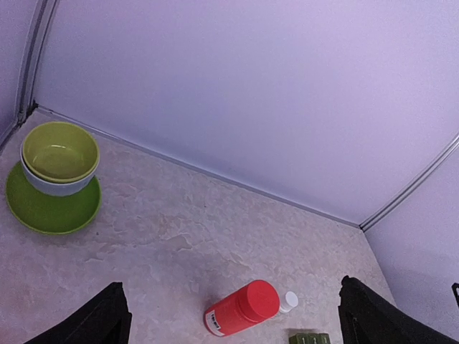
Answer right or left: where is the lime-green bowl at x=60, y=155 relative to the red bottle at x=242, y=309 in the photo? left
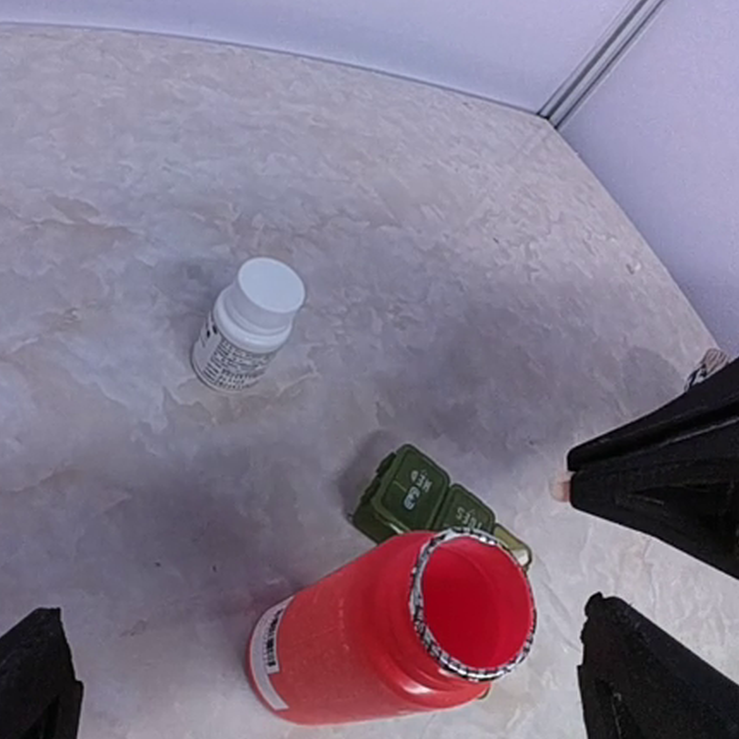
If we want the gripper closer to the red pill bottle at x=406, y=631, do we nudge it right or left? right
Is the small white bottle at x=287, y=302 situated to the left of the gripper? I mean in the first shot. no
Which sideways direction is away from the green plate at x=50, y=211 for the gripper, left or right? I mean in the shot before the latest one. right
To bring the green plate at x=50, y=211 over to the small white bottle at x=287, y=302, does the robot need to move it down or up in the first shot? down
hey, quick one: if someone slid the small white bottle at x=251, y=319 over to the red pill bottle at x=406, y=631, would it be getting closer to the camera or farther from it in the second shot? closer
